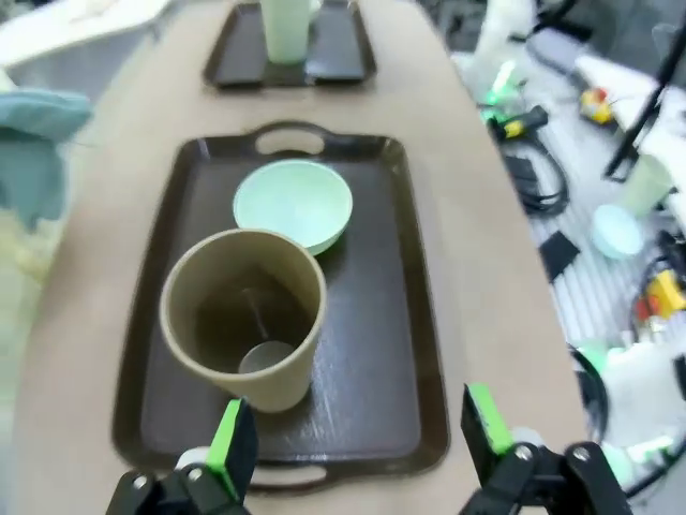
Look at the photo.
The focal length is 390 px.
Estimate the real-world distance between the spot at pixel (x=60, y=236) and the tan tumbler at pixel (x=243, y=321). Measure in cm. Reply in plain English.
My estimate is 30.7 cm.

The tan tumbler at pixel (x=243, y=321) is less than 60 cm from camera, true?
yes

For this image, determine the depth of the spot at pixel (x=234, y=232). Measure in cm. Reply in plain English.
21.5 cm or so.

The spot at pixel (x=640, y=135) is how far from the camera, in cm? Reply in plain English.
I'd say 51.8 cm.

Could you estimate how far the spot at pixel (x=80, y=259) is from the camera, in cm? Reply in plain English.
The spot at pixel (x=80, y=259) sits about 38.8 cm away.

